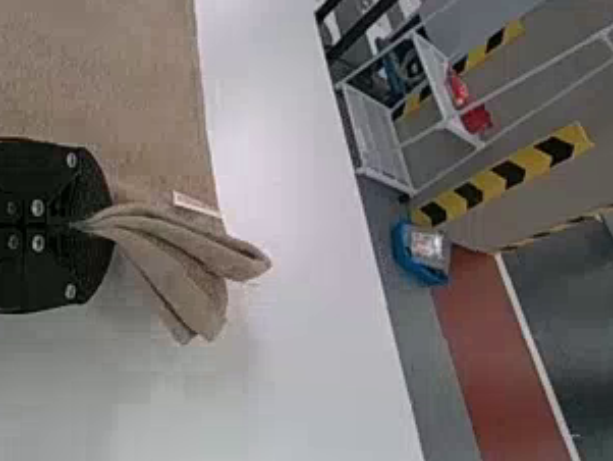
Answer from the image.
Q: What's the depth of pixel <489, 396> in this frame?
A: It's roughly 212 cm from the lens.
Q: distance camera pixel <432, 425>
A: 175 cm or so.
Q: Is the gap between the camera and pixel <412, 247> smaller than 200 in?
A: yep
